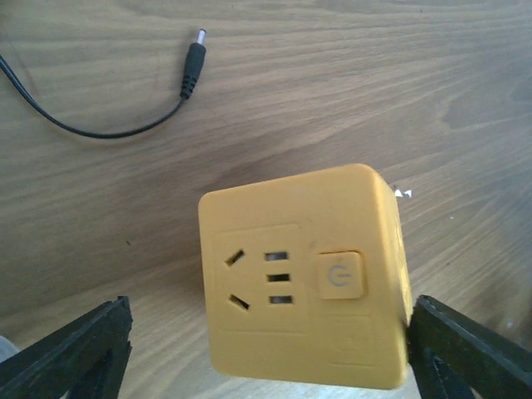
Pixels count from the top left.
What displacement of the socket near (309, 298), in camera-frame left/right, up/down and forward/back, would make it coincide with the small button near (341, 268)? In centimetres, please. 0.7 centimeters right / 0.9 centimeters up / 0.5 centimeters back
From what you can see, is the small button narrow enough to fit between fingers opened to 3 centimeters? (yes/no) yes
